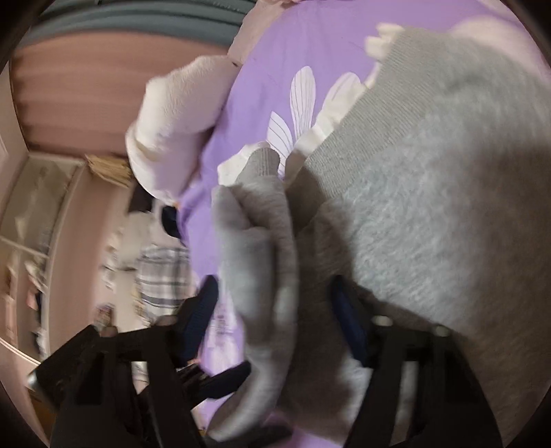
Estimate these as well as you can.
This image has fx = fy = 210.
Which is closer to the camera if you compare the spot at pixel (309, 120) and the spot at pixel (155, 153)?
The spot at pixel (309, 120)
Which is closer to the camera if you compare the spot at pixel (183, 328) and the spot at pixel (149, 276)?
The spot at pixel (183, 328)
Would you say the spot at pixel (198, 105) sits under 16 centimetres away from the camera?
No
